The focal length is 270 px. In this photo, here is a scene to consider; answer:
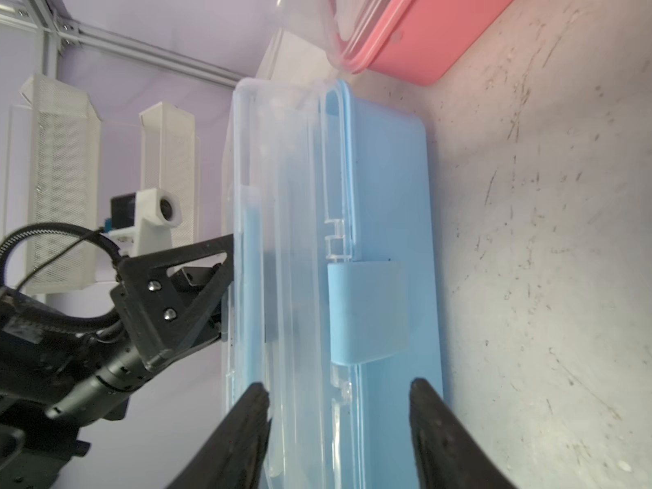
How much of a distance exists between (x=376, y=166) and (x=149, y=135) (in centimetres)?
61.9

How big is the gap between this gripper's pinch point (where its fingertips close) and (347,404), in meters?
0.069

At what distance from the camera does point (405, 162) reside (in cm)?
18.6

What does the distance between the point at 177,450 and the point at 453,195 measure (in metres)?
0.788

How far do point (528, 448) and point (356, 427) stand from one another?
0.311 feet

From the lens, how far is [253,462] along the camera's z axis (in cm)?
8.3

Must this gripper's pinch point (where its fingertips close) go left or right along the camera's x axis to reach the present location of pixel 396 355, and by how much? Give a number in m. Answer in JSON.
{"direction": "right", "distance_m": 0.039}

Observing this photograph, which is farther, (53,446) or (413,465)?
(53,446)

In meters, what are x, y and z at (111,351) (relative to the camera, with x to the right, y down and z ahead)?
(-0.167, 0.078, 0.222)

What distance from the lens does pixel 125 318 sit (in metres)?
0.192

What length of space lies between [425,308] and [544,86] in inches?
5.36

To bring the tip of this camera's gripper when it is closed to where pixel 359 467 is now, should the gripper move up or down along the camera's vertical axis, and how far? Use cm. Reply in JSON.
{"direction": "down", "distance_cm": 6.3}

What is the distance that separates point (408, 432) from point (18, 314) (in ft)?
0.922

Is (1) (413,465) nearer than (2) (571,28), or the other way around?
(2) (571,28)

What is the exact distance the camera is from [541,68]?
143 millimetres

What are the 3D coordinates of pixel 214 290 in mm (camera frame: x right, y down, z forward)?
(-80, 31, 202)

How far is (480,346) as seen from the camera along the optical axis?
17.2 cm

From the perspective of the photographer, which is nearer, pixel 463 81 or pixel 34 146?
pixel 463 81

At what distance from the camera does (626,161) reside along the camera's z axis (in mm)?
114

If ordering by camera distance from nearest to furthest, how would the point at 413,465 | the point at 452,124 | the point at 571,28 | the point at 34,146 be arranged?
the point at 571,28, the point at 413,465, the point at 452,124, the point at 34,146

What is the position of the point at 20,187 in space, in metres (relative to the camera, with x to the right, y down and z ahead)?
(-0.577, -0.101, 0.539)

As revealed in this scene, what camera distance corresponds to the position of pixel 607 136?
0.120m

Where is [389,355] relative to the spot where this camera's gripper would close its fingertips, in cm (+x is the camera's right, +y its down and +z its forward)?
(3.3, 1.1, 6.4)

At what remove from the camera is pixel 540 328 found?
142mm

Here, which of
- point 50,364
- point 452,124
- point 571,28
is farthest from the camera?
point 50,364

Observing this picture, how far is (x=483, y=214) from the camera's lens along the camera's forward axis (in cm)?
17.0

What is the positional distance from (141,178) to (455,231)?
0.665m
